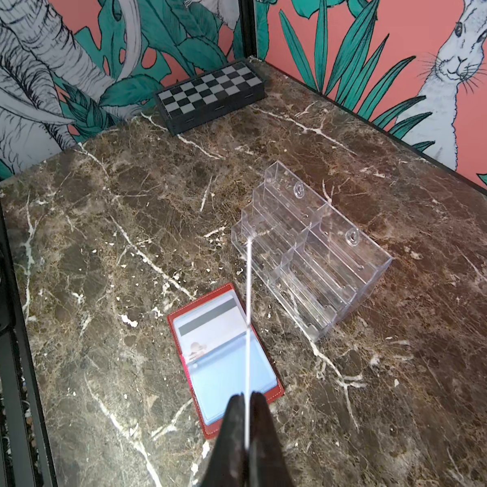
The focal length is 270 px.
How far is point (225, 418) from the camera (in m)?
0.08
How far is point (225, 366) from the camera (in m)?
0.35
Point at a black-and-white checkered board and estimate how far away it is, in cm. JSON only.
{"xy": [207, 88], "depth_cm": 63.6}
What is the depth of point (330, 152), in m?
0.54
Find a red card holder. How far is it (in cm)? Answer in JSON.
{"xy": [278, 391], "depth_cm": 33.0}
